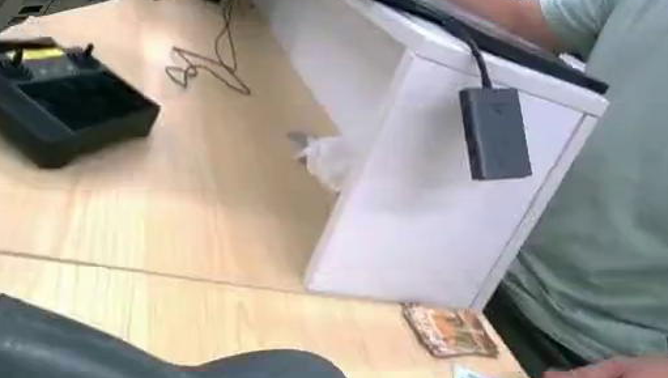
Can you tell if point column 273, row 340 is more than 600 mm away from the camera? No
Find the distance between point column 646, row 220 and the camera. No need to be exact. Depth: 61 cm.
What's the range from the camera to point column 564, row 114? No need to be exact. It's 49 cm away.
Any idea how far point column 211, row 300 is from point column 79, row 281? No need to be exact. About 10 cm.
